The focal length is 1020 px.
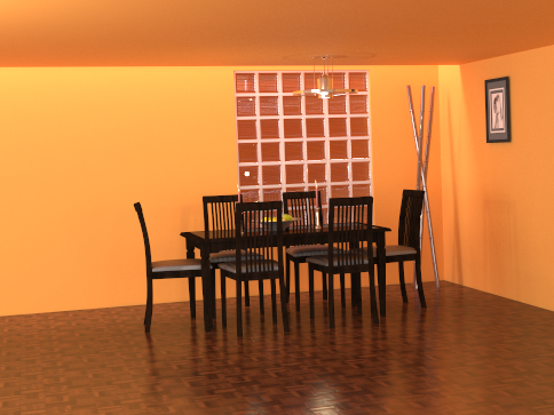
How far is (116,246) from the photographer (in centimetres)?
756

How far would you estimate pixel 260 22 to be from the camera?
190 inches

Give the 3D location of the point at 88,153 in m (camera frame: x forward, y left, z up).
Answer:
(7.49, 1.35, 0.39)

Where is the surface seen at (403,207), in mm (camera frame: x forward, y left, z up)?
(7074, -887, 0)

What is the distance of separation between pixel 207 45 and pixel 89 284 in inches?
96.7

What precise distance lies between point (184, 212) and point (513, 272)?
8.09ft

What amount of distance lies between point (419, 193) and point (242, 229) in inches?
48.8

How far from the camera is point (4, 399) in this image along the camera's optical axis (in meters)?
4.83

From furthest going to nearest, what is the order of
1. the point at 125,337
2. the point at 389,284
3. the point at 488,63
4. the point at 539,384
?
the point at 389,284 > the point at 488,63 > the point at 125,337 > the point at 539,384

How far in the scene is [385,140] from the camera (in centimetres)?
802

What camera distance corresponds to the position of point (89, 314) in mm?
7254

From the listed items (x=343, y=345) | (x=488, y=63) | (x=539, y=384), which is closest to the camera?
(x=539, y=384)

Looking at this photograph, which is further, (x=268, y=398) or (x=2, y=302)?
(x=2, y=302)

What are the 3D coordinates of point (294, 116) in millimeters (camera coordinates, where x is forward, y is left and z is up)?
(7846, -139, 707)

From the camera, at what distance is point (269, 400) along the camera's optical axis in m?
4.52

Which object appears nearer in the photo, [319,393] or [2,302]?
[319,393]

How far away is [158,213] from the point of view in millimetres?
7627

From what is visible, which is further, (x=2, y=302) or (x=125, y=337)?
(x=2, y=302)

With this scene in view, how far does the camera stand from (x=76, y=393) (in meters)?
4.86

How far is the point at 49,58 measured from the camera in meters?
6.42

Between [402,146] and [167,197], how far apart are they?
190cm

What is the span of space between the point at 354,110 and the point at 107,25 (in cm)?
341

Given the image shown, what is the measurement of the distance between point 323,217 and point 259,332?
189 centimetres
